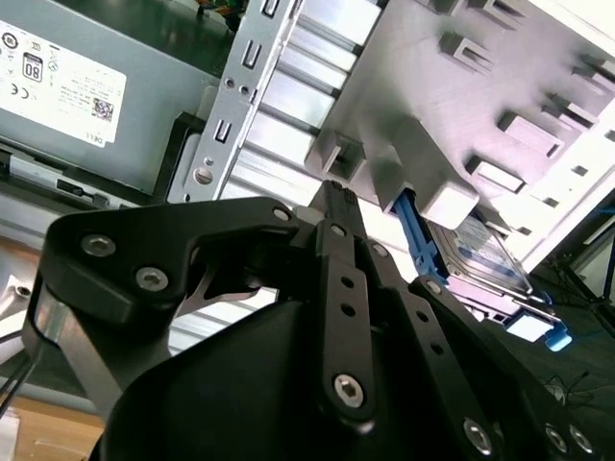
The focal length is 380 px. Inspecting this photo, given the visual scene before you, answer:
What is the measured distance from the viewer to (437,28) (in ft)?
1.00

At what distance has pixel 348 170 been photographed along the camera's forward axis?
13.45 inches

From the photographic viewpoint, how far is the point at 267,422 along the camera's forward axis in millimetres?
61

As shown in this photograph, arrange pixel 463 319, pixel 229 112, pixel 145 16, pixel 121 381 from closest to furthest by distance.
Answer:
pixel 121 381
pixel 463 319
pixel 229 112
pixel 145 16

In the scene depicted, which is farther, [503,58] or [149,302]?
[503,58]

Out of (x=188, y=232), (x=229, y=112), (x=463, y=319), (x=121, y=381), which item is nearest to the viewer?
(x=121, y=381)

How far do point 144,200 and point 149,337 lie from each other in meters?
0.15

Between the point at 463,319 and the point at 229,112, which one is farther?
the point at 229,112

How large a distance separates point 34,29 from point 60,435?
0.96 metres

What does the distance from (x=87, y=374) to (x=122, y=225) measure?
30 mm

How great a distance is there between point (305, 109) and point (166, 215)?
278mm

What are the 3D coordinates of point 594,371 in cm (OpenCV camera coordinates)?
(138.3, 68.7, 180.8)

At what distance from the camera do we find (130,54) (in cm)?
17.7

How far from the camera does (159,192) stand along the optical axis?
0.20 metres

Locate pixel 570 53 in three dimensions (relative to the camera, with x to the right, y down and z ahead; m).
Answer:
(0.218, -0.145, 0.311)

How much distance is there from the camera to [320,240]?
0.11m

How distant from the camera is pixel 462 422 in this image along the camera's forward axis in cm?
6.7

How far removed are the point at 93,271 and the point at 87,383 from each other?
0.072 ft

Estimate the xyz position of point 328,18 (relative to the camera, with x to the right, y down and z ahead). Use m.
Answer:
(0.017, -0.170, 0.306)

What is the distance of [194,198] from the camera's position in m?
0.20

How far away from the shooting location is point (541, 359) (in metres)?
1.76

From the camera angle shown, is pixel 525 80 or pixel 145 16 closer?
pixel 145 16

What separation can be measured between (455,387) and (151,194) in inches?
7.47
